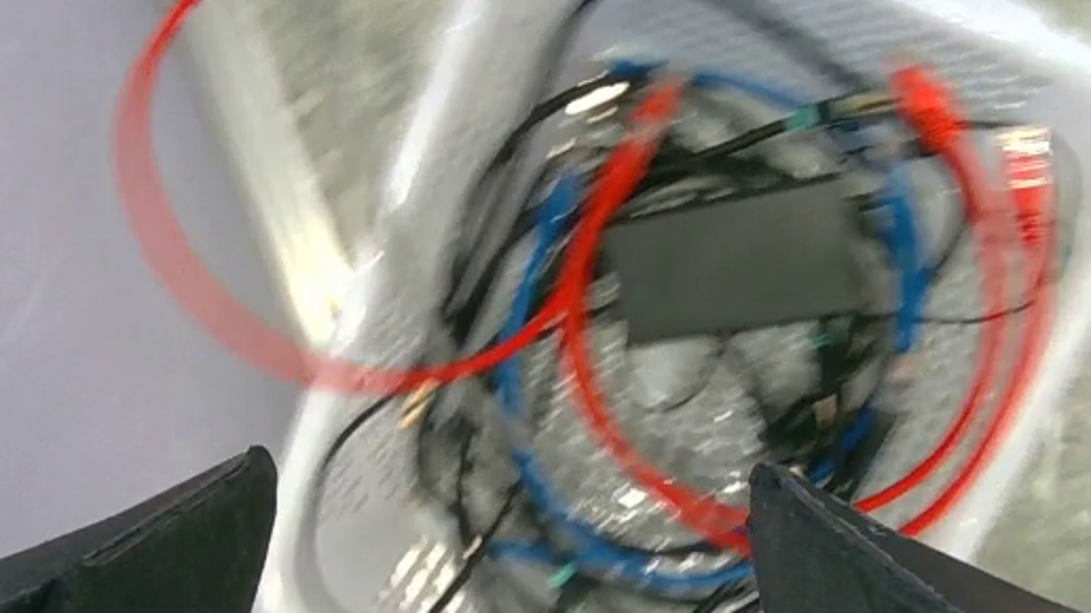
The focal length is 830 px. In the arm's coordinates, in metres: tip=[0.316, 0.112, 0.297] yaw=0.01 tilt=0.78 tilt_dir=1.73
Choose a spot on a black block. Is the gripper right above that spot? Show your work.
Black block: at (734, 261)
Going straight down, the gripper lands at: (615, 353)
Offset right in the image ≈ 0.053 m
Offset up in the image ≈ 0.044 m
Image right, in the arm's axes = (cos(yaw), sin(yaw)) = (cos(0.01), sin(0.01)) = (1.000, 0.010)
Image up, in the arm's axes = (-sin(yaw), cos(yaw)) = (-0.010, 1.000)
Move = offset right × image right + offset up × image up = 0.053 × (1.000, 0.010) + 0.044 × (-0.010, 1.000) = (0.053, 0.045) m
Target = tip + move = (0.316, 0.112) + (0.053, 0.045) = (0.369, 0.157) m
Length of the move = √(0.053² + 0.045²) = 0.070 m
Lined up (within 0.02 m)? 0.070 ≥ 0.02, so no
